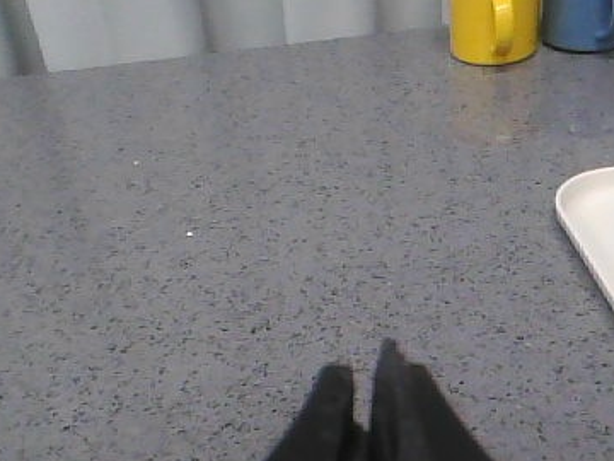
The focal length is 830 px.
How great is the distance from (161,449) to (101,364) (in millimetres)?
66

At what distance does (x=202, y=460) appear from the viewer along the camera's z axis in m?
0.33

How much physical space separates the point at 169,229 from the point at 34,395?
0.434 ft

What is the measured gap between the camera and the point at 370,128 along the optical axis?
0.56 metres

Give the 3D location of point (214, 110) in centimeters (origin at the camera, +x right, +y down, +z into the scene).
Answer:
(-6.7, -8.7, 61.2)

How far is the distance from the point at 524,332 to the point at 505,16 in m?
0.29

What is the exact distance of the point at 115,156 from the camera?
22.29 inches

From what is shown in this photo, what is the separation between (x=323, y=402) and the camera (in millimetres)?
109

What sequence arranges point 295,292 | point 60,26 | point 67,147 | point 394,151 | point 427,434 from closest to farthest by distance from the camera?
point 427,434, point 295,292, point 394,151, point 67,147, point 60,26

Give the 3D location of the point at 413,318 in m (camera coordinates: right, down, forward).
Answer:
(0.050, 0.041, 0.386)

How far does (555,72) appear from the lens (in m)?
0.60

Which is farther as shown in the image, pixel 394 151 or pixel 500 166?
pixel 394 151

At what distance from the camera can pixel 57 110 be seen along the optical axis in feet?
2.12

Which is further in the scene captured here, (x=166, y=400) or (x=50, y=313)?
(x=50, y=313)

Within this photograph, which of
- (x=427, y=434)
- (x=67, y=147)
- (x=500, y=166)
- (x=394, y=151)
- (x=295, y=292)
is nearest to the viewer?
(x=427, y=434)

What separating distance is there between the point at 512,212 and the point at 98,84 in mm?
374

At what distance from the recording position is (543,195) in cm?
46.0

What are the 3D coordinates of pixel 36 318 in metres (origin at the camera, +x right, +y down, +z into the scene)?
(-0.132, 0.043, 0.424)

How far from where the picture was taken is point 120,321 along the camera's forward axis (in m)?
0.41

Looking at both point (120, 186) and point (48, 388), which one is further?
point (120, 186)

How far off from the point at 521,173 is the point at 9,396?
29.6cm

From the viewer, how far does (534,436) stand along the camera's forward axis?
1.037 feet

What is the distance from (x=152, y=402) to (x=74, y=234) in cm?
15.8
